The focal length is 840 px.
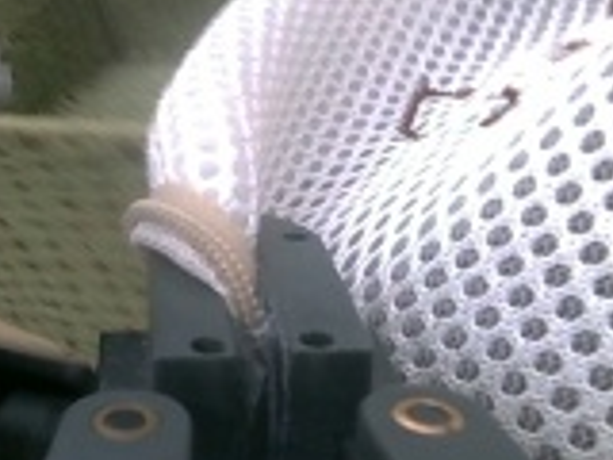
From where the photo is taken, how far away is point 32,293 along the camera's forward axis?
0.36 metres

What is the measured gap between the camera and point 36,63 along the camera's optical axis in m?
0.59

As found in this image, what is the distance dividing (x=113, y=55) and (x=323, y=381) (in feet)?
1.97

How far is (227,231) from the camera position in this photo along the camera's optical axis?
102mm

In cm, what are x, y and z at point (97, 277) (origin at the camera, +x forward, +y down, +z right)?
(30.8, 1.8, -7.9)

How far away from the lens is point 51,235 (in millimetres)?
313

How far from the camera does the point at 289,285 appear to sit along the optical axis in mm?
93

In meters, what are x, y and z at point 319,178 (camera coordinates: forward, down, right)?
(0.165, -0.010, 0.002)

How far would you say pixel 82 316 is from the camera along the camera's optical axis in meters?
0.34

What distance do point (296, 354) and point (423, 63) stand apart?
0.348 feet

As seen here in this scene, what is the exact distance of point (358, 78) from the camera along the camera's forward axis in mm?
171

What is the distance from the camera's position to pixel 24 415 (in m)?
0.14

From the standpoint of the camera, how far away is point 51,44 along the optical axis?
0.60 m

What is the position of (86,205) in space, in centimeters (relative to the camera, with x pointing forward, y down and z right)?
(28.1, -0.9, -7.6)
